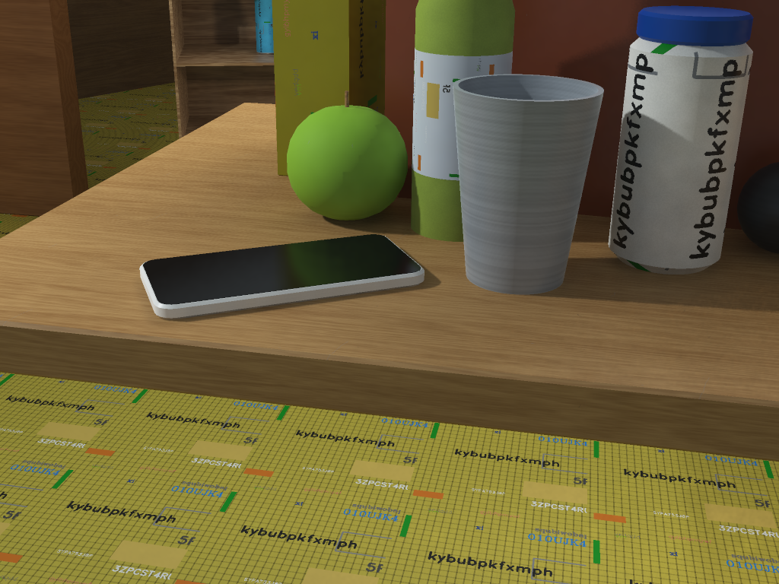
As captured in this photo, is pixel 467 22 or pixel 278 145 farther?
pixel 278 145

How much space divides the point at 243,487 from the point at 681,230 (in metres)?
1.095

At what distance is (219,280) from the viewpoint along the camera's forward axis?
500mm

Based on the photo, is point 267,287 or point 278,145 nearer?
point 267,287

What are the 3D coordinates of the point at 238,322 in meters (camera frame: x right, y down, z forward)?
(-0.076, 0.015, 0.471)

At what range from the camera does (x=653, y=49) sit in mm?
500

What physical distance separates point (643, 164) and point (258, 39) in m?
1.751

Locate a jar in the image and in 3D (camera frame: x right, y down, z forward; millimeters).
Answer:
[679, 137], at (157, -84, 504)

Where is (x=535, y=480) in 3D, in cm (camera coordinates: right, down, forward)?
(23.7, 30.7, 151.1)

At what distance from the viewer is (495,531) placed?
4.556 feet

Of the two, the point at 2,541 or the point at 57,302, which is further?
the point at 2,541

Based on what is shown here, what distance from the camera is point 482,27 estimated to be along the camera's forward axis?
1.767 ft

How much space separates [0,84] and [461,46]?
7.830 feet

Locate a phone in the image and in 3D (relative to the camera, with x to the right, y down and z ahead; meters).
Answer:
[276, 275], at (-0.062, -0.009, 0.508)

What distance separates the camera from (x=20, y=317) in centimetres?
47.3

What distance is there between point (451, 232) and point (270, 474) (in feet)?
3.338

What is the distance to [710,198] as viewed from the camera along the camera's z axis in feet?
1.702

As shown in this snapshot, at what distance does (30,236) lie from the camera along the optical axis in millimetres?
586

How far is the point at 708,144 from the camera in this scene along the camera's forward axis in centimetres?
50.5
